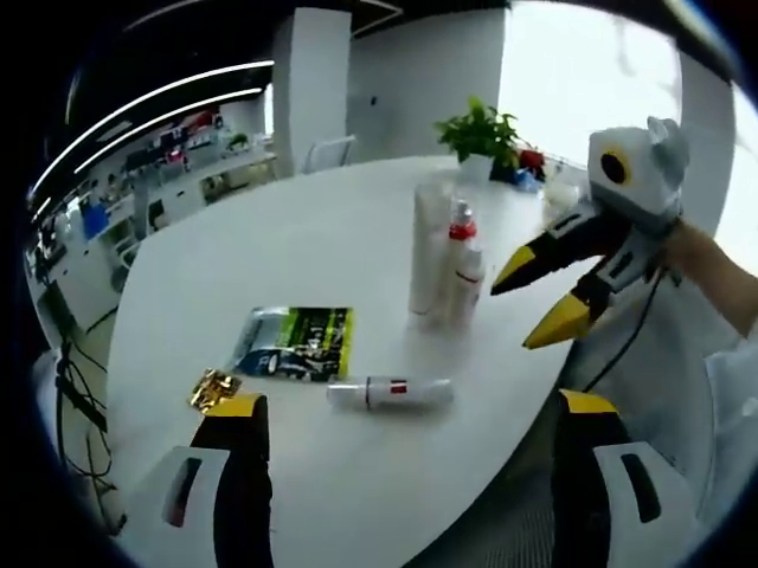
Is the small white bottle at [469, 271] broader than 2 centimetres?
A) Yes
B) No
A) Yes
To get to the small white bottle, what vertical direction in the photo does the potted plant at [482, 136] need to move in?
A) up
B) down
B) down
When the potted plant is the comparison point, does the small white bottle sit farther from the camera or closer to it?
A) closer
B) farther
A) closer
